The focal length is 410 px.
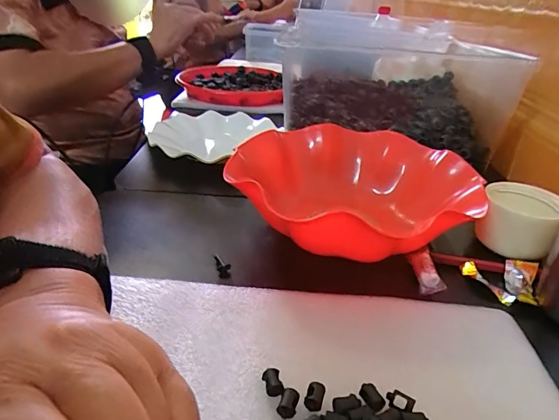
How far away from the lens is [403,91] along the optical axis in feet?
2.08

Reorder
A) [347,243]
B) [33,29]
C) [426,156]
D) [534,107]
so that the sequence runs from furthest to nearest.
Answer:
[33,29] → [534,107] → [426,156] → [347,243]

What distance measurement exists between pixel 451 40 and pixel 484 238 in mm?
420

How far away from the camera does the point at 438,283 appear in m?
0.33

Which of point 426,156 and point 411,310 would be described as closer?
point 411,310

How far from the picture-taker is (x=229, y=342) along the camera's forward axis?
0.26 m

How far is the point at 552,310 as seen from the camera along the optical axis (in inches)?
11.96

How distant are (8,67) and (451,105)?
0.60 metres

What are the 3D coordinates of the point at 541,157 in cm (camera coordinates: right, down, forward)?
(30.7, -6.2, 47.9)

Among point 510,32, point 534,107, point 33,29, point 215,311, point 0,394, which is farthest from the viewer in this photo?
point 510,32

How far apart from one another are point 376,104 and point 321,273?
0.38 m

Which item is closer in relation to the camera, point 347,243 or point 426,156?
point 347,243

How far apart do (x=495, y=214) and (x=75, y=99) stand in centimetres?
64.5

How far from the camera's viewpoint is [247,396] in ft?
0.74

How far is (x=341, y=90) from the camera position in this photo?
651 millimetres

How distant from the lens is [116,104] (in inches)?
31.32

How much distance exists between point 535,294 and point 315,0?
2.16m

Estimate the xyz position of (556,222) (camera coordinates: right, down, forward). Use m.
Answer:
(0.217, 0.010, 0.321)

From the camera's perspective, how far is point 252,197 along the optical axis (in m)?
0.34

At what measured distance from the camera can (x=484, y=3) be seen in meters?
0.64

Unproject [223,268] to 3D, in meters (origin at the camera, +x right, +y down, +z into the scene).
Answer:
(-0.046, 0.047, 0.335)

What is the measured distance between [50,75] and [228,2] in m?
1.43

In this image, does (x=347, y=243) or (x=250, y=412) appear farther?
(x=347, y=243)
